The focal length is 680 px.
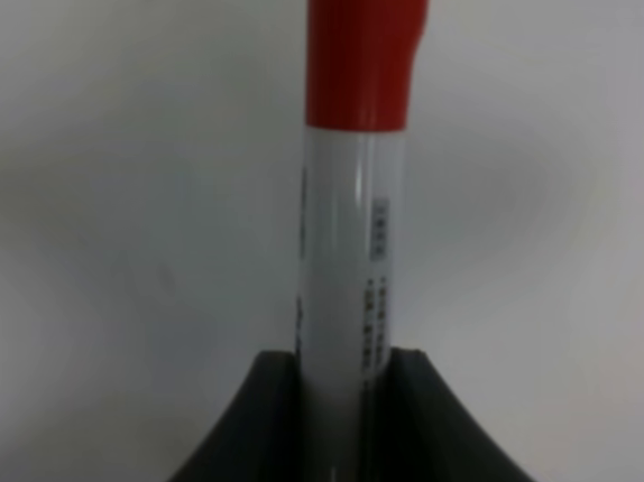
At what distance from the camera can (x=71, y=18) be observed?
18.4 centimetres

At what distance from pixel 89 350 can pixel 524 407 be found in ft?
0.38

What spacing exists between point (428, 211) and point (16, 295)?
11.0cm

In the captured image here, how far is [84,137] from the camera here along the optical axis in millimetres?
182

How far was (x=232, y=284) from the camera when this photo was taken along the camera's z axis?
181mm

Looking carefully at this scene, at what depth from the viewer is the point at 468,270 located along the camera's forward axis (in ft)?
0.62

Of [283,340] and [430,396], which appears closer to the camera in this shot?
[430,396]

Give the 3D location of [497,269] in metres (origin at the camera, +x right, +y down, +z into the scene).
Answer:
(0.048, 0.008, 0.188)

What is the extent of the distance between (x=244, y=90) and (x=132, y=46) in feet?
0.10

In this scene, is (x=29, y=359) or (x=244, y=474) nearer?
(x=244, y=474)

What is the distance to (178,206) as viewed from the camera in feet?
0.60

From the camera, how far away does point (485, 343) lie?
0.19m

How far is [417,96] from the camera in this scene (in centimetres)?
19.1

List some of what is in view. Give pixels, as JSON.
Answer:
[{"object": "pen", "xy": [358, 221]}]

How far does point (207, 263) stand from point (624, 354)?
0.379 feet

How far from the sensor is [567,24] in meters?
0.20

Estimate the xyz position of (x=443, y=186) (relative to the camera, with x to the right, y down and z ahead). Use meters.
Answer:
(0.034, -0.015, 0.189)
